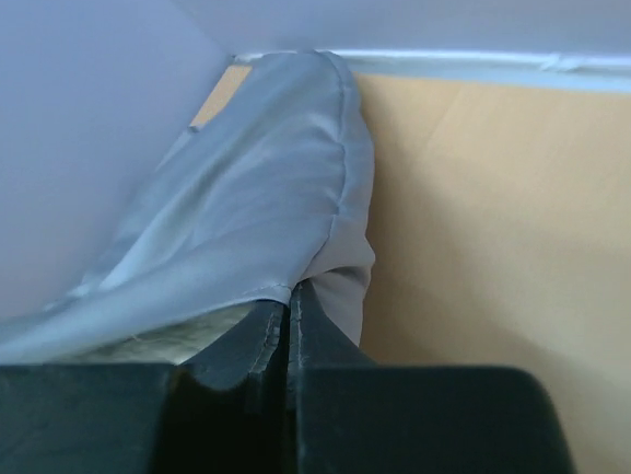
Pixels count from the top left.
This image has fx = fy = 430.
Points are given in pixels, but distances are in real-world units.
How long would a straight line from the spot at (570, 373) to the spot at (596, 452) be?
1.6 inches
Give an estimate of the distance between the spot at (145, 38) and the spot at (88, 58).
4.1 inches
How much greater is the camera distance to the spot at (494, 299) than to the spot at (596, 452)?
2.7 inches
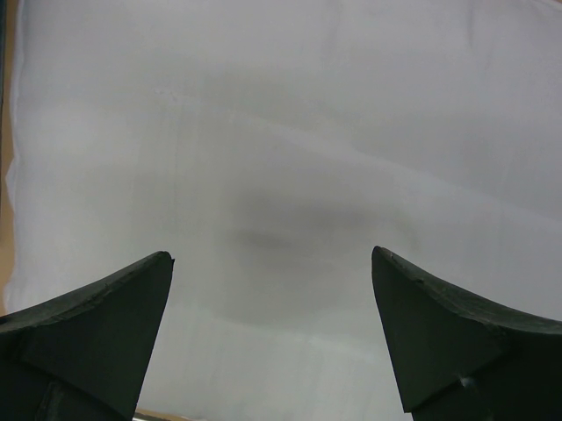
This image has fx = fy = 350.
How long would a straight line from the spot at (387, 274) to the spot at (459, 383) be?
2.2 inches
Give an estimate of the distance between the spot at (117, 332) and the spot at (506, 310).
4.1 inches
